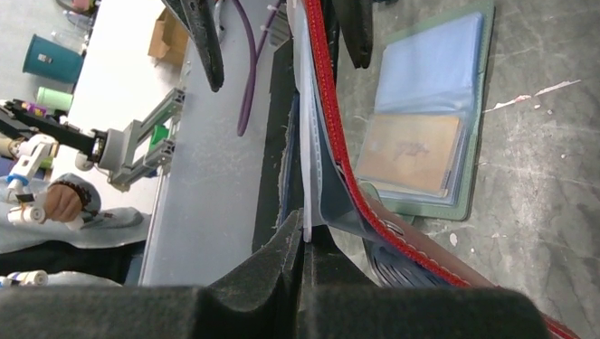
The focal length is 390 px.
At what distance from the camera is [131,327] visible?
0.105 feet

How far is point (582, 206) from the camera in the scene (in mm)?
195

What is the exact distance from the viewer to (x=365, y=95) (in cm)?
36.6

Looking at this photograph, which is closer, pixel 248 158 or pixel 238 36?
pixel 248 158

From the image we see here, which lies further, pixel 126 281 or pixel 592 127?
pixel 126 281

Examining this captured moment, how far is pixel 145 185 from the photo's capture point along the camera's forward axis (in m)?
1.21

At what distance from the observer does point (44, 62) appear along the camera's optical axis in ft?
8.10

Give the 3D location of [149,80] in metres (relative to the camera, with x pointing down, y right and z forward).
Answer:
(-0.611, -1.022, 2.738)

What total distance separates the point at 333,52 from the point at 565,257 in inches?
12.13

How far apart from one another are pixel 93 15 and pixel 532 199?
3.20 meters

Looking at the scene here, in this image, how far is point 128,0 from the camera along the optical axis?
9.123 ft

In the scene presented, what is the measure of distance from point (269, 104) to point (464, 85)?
0.29 meters

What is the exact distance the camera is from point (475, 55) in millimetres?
263

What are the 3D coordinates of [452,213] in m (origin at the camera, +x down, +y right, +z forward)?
(0.029, 0.100, 0.253)

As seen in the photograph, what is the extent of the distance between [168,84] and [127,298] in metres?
2.95

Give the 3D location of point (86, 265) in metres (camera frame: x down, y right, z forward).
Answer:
(0.275, -0.611, 1.150)

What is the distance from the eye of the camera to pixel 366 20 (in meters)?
0.13

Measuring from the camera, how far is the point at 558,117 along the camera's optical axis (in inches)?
8.51

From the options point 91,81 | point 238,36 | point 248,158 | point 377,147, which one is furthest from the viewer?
point 91,81

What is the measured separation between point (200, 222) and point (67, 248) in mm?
770

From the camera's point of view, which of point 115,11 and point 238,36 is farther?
point 115,11

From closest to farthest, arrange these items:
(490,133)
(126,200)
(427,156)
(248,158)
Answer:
1. (490,133)
2. (427,156)
3. (248,158)
4. (126,200)

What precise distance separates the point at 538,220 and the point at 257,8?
55.0 centimetres
